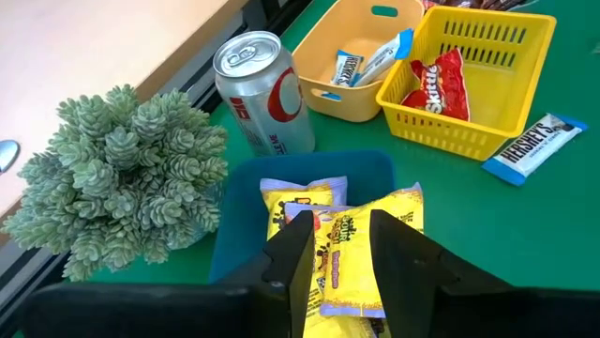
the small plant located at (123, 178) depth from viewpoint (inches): 7.9
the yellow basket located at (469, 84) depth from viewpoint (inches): 12.7
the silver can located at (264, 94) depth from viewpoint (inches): 8.8
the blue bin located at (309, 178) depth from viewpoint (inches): 10.0
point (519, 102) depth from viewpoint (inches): 9.6
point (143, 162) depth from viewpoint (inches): 8.3
